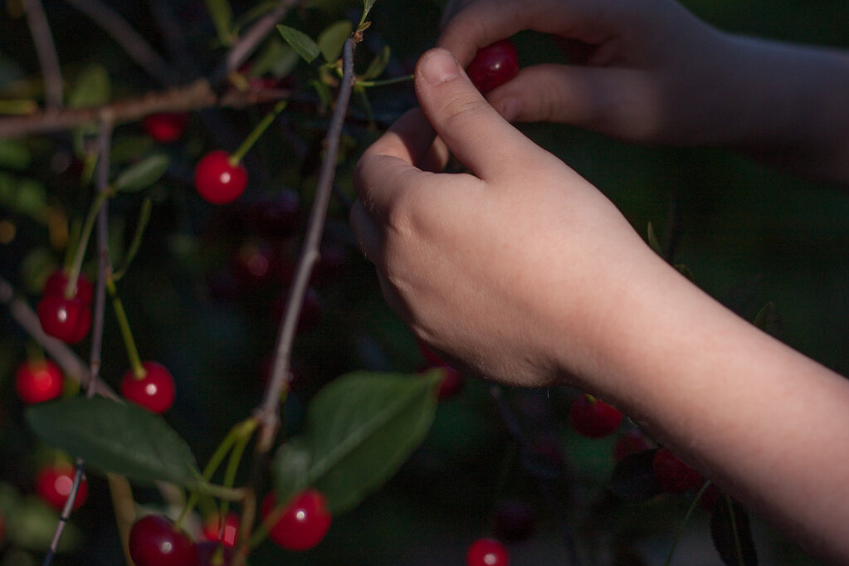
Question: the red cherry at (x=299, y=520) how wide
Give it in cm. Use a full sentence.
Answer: The red cherry at (x=299, y=520) is approximately 1.8 cm in width.

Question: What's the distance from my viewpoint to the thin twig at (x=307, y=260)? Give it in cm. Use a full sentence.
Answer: The depth of the thin twig at (x=307, y=260) is 27.5 cm.

